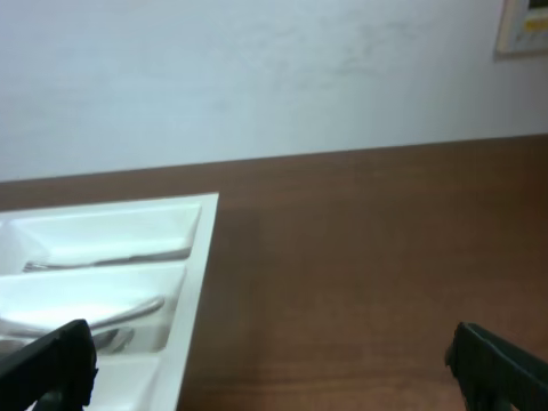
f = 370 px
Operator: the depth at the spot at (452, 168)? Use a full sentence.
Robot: The spot at (452, 168) lies at roughly 0.548 metres from the camera.
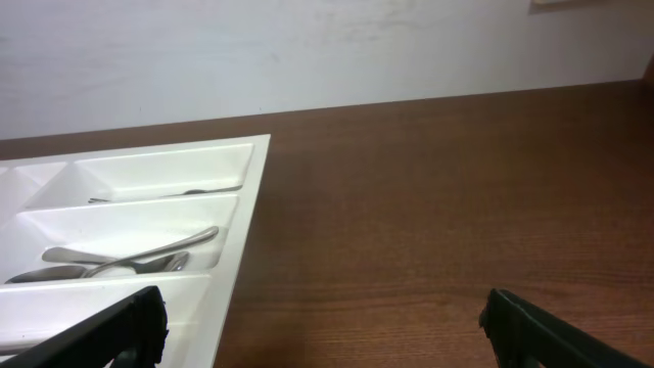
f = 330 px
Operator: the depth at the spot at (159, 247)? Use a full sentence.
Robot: The spot at (159, 247) lies at roughly 0.337 metres from the camera.
